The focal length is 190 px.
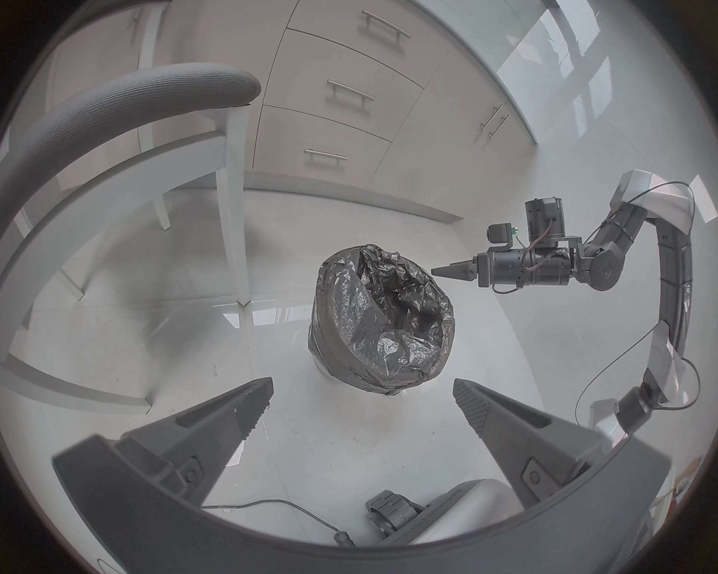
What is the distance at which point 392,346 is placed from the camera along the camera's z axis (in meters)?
0.252

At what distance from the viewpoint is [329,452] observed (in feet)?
1.113

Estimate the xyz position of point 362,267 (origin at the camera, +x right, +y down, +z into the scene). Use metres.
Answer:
(0.006, -0.035, 0.335)

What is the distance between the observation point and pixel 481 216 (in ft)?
3.500

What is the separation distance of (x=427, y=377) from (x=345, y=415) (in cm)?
26.4

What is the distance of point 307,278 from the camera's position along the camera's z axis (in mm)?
558

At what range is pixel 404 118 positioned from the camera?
0.525 meters

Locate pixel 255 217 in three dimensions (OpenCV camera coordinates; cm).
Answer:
(-35.2, -23.8, 58.9)

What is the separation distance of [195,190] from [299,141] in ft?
1.408

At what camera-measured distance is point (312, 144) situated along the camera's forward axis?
0.536 meters

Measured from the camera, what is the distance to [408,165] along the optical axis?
713 mm

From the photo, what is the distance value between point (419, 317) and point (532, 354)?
3.497ft

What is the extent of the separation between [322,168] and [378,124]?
248mm

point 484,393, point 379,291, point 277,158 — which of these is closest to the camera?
point 484,393

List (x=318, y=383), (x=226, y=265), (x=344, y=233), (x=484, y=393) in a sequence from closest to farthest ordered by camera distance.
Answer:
(x=484, y=393) → (x=318, y=383) → (x=226, y=265) → (x=344, y=233)

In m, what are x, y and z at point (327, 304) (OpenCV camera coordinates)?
(-0.042, 0.022, 0.256)

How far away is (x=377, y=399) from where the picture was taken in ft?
1.486

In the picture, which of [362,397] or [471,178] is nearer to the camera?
[362,397]

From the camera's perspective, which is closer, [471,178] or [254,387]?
[254,387]

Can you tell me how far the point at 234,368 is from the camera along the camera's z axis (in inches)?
14.01

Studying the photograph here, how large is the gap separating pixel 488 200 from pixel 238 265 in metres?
1.336

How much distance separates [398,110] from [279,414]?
91.8cm

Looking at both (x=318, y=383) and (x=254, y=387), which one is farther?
(x=318, y=383)
